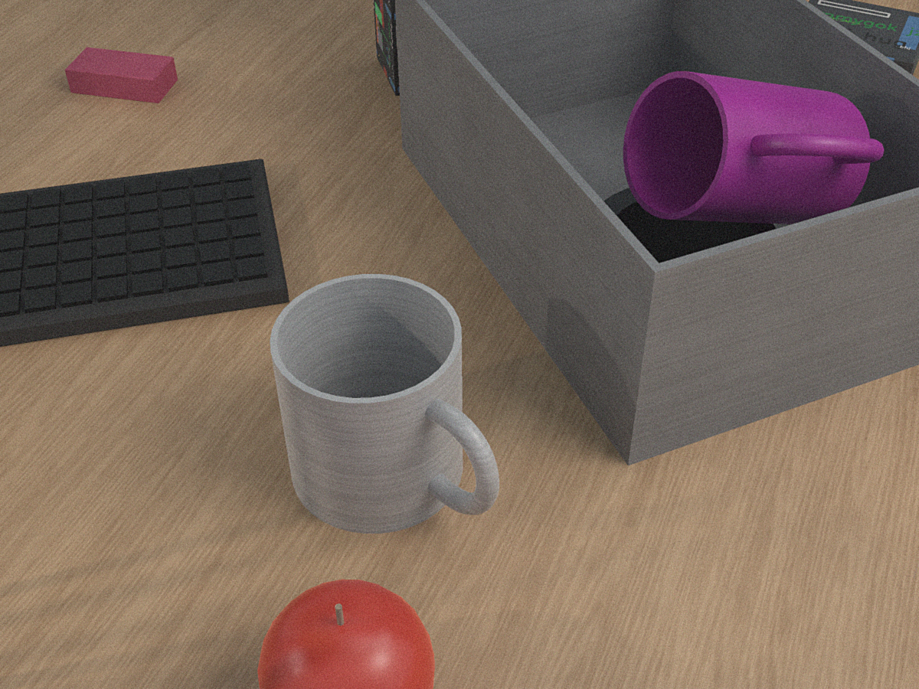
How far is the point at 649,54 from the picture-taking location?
0.780m

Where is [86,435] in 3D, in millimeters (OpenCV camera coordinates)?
(-185, 45, 567)

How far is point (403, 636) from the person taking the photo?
41.9 cm

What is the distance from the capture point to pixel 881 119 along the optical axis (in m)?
0.607

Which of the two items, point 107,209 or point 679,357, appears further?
point 107,209

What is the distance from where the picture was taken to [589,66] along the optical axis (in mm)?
766

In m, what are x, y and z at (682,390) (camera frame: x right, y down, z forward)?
(0.103, 0.021, 0.529)

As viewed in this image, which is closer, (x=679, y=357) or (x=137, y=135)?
(x=679, y=357)

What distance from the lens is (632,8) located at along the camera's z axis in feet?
2.459

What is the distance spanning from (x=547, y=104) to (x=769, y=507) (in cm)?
34.9

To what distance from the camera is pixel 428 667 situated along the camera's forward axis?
0.425m

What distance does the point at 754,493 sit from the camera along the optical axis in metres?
0.537

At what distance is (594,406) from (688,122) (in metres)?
0.154

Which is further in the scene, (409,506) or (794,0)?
(794,0)

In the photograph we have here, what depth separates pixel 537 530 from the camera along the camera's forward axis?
0.522 metres

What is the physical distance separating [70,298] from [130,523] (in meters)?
0.152

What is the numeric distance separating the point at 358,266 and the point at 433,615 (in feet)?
0.791
